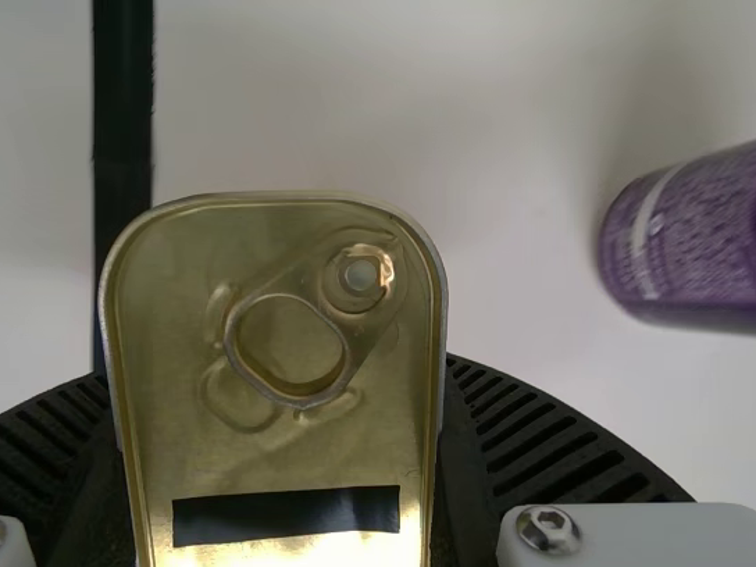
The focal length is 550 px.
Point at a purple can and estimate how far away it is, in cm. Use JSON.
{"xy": [699, 245], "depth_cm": 14.7}
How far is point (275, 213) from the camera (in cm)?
8.3
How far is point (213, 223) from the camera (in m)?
0.082
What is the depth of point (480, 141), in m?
0.187
